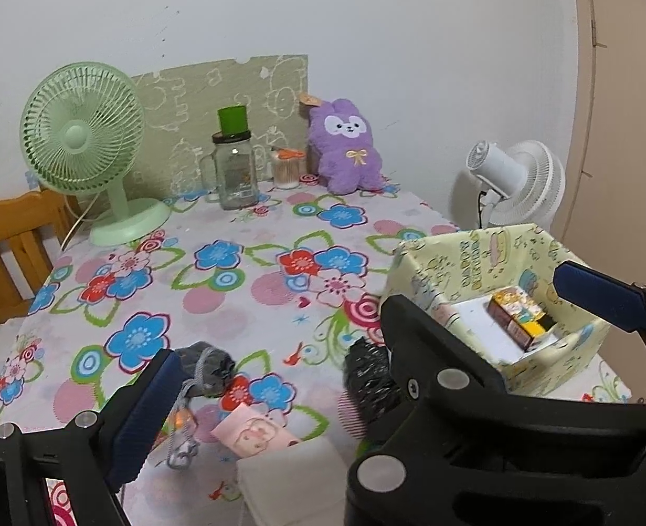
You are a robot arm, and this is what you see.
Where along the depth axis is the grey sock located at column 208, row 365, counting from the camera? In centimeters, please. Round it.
25
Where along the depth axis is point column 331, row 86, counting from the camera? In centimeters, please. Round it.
66
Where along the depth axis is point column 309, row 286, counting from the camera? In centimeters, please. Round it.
40
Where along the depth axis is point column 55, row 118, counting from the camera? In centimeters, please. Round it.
31
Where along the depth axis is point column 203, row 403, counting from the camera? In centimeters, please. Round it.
26
